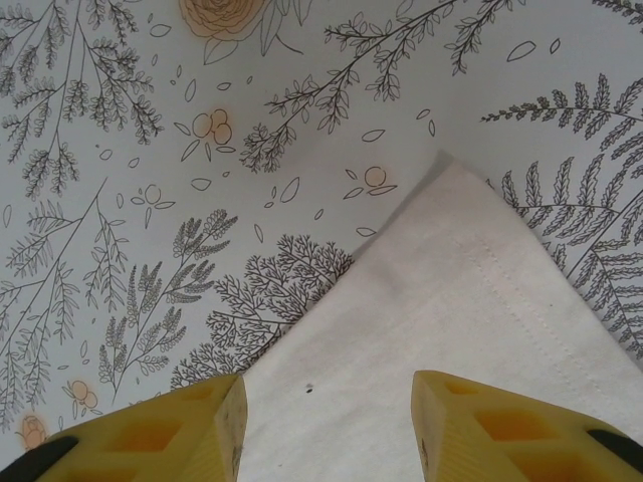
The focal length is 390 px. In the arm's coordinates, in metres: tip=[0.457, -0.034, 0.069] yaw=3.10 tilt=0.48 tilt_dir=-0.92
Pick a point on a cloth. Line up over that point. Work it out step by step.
Cloth: at (456, 291)
Spot straight below the gripper: (373, 327)
Error right in the image ≈ 0.029 m
Error up in the image ≈ 0.015 m
Image right, in the arm's axes = (cos(yaw), sin(yaw)) = (cos(3.10), sin(3.10)) = (-0.999, 0.042)
Image up, in the arm's axes = (-sin(yaw), cos(yaw)) = (-0.042, -0.999)
Move = error right × image right + error up × image up = 0.029 × (-0.999, 0.042) + 0.015 × (-0.042, -0.999) = (-0.030, -0.014) m
Goal = tip + move = (0.457, -0.034) + (-0.030, -0.014) = (0.427, -0.048) m
Distance to move = √((-0.030)² + (-0.014)²) = 0.033 m
Lined up already (within 0.02 m)? 0.033 ≥ 0.02, so no
